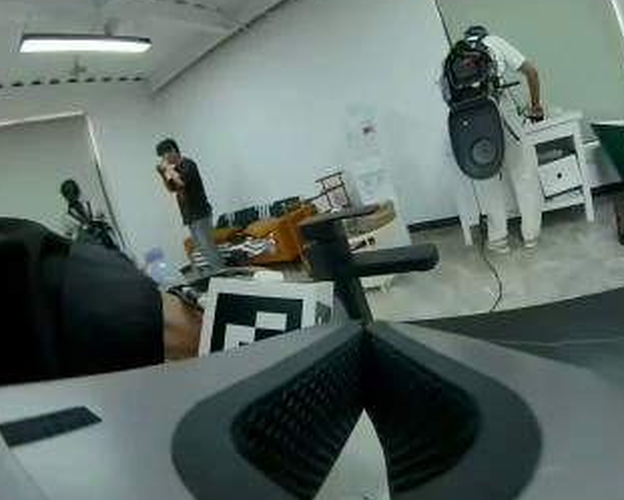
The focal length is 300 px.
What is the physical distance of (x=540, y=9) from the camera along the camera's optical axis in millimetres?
1465

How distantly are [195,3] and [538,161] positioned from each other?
133.14 inches

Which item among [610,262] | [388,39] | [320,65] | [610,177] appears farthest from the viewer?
[320,65]

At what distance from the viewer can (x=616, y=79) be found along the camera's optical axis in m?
1.39

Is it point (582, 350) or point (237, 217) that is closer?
point (582, 350)

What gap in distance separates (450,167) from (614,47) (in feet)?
5.90

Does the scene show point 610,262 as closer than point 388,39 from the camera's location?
Yes

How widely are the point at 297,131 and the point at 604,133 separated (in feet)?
8.90

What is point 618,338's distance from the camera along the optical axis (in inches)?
8.15

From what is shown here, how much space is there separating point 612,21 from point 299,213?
3335 millimetres

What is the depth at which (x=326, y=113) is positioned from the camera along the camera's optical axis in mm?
2724

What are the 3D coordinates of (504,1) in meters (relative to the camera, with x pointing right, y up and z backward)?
(1.527, 1.973, -1.581)

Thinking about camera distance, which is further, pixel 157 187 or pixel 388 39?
pixel 157 187

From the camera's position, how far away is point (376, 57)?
226.9 centimetres

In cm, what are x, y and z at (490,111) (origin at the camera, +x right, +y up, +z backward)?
(90.0, 67.7, -124.4)

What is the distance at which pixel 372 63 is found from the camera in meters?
2.31

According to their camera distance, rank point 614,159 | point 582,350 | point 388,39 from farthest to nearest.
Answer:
point 388,39
point 614,159
point 582,350

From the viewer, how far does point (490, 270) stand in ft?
5.58

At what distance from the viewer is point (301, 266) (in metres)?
2.92

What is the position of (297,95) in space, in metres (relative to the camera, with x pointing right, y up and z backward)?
(-0.184, 1.531, -2.790)

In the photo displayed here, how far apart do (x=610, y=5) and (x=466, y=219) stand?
2.23 meters

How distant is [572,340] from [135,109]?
4.85 meters

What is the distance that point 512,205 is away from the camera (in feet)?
5.87
